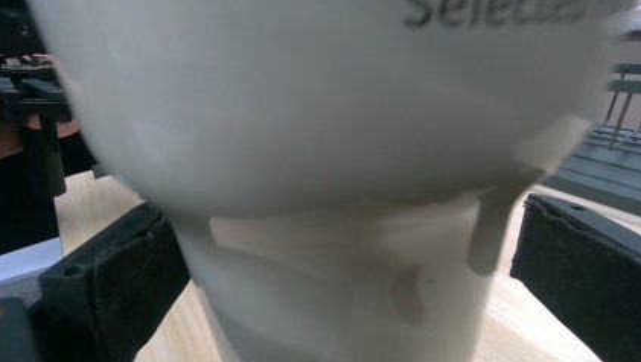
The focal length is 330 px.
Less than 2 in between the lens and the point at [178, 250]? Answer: No
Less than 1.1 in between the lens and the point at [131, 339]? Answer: No
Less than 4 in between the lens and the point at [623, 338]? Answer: Yes
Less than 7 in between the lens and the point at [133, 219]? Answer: Yes
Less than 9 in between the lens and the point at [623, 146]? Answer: No
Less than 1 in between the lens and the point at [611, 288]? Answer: No
